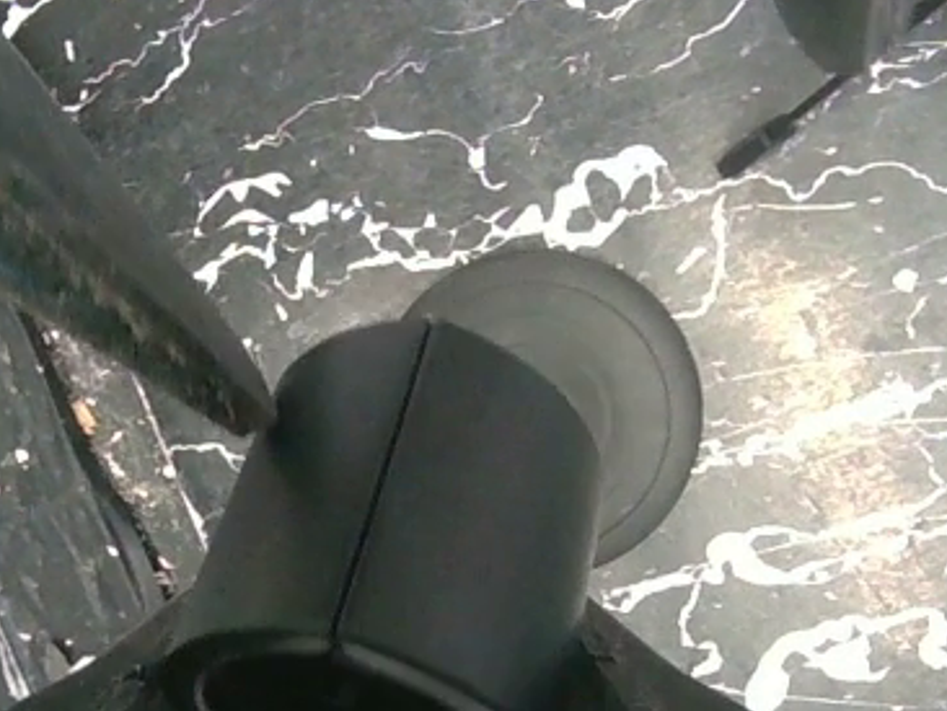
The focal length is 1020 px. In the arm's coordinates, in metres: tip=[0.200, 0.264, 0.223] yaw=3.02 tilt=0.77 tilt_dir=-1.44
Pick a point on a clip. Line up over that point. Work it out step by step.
Clip: at (417, 495)
Going straight down, the gripper lands at: (381, 613)
Gap right in the image ≈ 0.014 m
Gap up in the image ≈ 0.024 m
Image right, in the arm's axes = (cos(yaw), sin(yaw)) = (cos(3.02), sin(3.02)) = (-0.993, 0.121)
Image up, in the arm's axes = (-sin(yaw), cos(yaw)) = (-0.121, -0.993)
Move = gap right * image right + gap up * image up = 0.014 * (-0.993, 0.121) + 0.024 * (-0.121, -0.993) = (-0.017, -0.022) m
Target = tip + move = (0.200, 0.264) + (-0.017, -0.022) = (0.183, 0.242) m
Length of the move = sqrt((-0.017)^2 + (-0.022)^2) = 0.028 m
Lined up before moving (within 0.02 m)? 0.028 >= 0.02, so no
